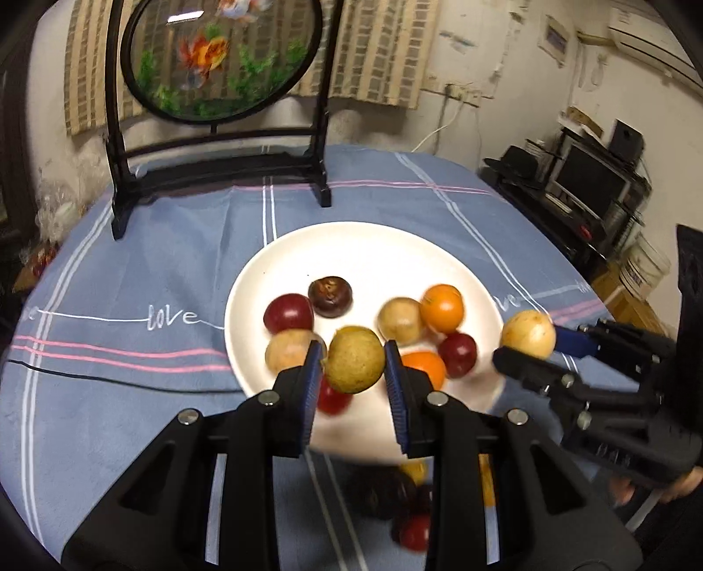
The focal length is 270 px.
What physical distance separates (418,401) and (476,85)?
1.393 metres

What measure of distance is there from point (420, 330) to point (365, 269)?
0.103 meters

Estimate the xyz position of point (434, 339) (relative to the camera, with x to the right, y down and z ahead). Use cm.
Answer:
(7.6, 5.5, 23.2)

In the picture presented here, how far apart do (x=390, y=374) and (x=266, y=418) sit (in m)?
0.050

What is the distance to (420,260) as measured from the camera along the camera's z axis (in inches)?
12.22

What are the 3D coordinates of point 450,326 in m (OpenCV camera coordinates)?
(0.080, 0.038, 0.206)

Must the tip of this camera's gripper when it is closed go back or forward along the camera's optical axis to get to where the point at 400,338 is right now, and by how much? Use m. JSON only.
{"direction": "forward", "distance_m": 0.092}

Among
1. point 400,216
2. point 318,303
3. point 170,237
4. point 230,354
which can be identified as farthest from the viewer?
point 400,216

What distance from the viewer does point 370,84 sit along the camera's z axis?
74.0 centimetres

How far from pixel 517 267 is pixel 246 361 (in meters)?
0.378

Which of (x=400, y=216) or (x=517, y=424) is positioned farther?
(x=400, y=216)

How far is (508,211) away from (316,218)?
0.409m

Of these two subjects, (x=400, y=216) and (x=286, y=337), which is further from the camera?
(x=400, y=216)

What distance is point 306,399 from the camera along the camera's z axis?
0.272 ft

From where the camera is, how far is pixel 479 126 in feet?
3.548

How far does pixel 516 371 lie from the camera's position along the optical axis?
0.393 feet

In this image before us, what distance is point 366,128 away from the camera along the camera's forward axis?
100.1cm

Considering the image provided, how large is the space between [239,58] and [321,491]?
1.618 feet

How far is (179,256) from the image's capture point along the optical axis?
0.273 m

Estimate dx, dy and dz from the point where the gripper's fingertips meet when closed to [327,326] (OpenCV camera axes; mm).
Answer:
(-21, 9, 111)

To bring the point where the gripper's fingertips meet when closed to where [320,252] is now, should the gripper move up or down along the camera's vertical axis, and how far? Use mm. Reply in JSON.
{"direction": "up", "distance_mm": 64}

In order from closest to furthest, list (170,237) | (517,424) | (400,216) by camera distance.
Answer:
1. (517,424)
2. (170,237)
3. (400,216)

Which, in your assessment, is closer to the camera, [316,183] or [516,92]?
[316,183]

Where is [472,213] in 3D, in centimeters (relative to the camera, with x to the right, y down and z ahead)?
(21.7, -11.7, 44.2)

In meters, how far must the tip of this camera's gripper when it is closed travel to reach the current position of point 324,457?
0.100

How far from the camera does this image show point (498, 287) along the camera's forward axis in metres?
0.319

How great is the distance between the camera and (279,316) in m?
0.200
